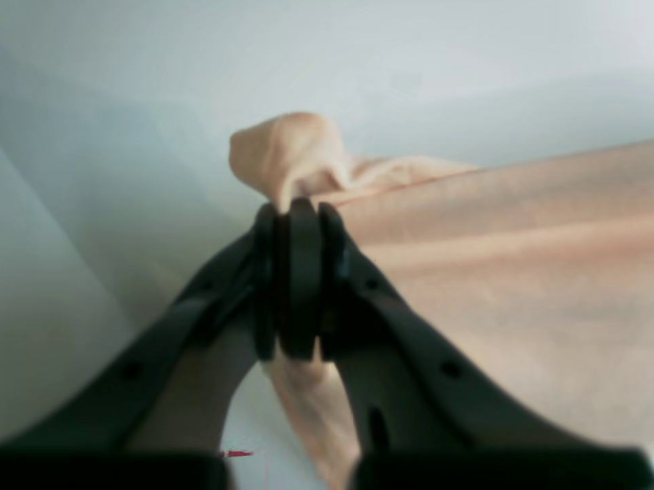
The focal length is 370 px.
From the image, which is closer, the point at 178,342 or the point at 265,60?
the point at 178,342

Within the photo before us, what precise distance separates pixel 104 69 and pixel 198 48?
4.20 inches

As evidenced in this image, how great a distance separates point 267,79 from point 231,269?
355 millimetres

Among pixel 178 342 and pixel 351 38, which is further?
pixel 351 38

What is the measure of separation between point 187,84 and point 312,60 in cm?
13.6

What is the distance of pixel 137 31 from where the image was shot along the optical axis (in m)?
0.372

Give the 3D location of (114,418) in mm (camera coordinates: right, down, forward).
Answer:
(-31, 25, 51)

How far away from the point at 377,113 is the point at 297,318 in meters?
0.344

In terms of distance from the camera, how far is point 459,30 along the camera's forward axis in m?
0.381

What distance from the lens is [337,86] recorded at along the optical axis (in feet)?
1.287

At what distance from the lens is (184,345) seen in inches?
2.58

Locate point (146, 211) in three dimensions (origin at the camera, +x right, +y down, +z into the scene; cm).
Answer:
(-22.1, -4.1, 43.6)

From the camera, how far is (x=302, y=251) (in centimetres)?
9.3

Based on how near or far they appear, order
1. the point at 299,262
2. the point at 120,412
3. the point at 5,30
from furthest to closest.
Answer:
the point at 5,30 > the point at 299,262 > the point at 120,412

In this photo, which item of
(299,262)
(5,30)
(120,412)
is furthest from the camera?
(5,30)

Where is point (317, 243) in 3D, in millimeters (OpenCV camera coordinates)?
(-3, 0, 94)

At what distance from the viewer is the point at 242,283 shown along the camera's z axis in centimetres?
8.8

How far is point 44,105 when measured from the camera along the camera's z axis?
39.1cm

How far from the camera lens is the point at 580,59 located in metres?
0.391

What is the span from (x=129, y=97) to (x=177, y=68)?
6.5cm

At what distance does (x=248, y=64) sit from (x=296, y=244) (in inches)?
14.05

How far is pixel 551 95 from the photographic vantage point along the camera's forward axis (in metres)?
0.399
